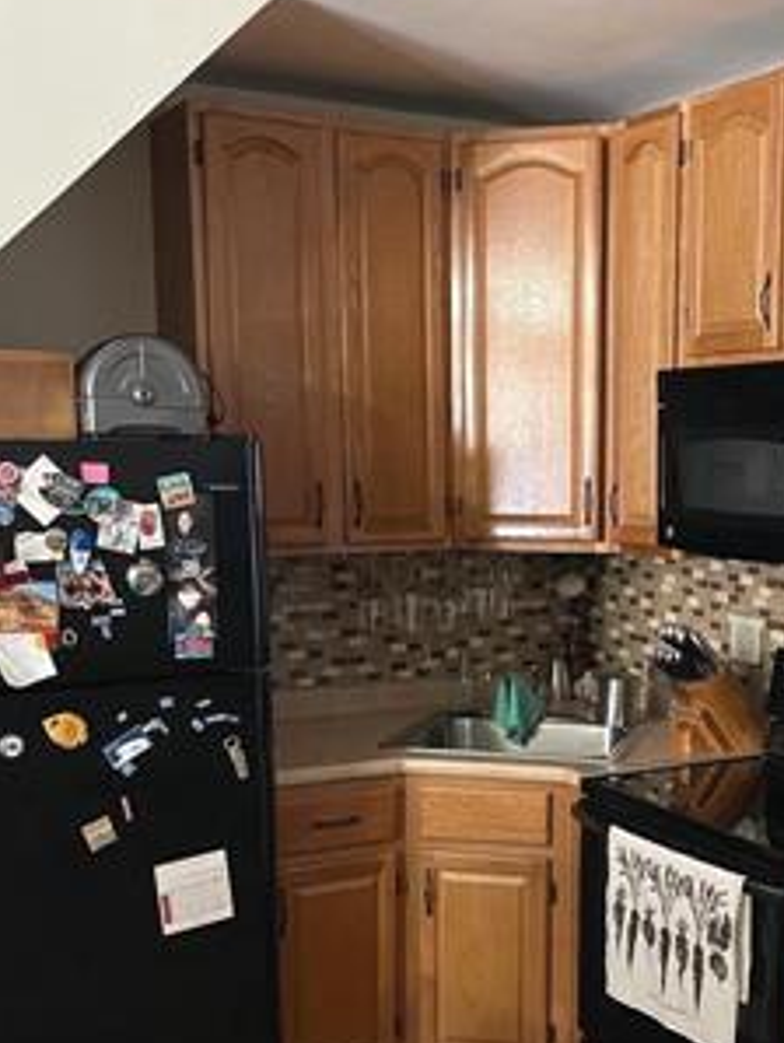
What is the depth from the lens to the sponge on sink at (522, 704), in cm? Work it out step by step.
Opposite edges: (519, 670), (519, 748)
Physical span across the line of sight ≈ 19.4 cm
Span in pixels = 748 - 670 = 78 px
Focal length ≈ 1410 px
Depth = focal length × physical span / span in pixels = 1410 × 19.4 / 78 = 350.7 cm
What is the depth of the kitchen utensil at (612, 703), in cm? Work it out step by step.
Opposite edges: (612, 672), (612, 733)
Physical span across the line of sight ≈ 16.1 cm
Span in pixels = 733 - 672 = 61 px
Depth = focal length × physical span / span in pixels = 1410 × 16.1 / 61 = 372.1 cm
